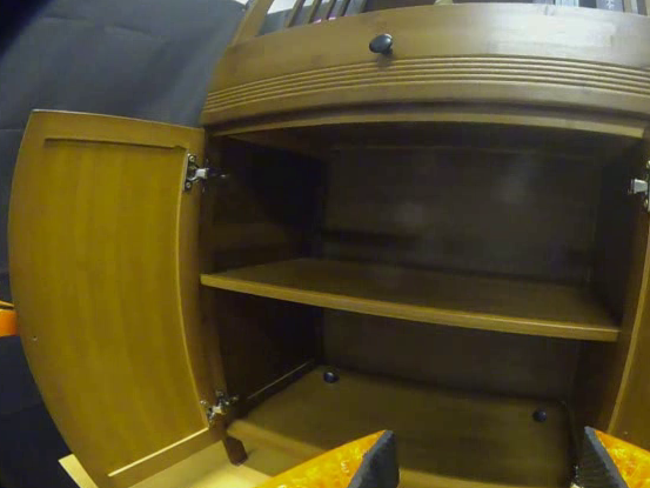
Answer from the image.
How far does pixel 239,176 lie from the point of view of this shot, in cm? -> It's roughly 49.7 centimeters from the lens.
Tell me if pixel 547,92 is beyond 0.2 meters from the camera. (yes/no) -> Yes
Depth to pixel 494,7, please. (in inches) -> About 10.4 inches from the camera.
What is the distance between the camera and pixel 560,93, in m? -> Depth: 0.238 meters.
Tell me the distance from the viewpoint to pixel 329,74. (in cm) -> Roughly 34.1 centimeters.
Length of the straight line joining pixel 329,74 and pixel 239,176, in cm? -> That's roughly 20.9 centimeters.
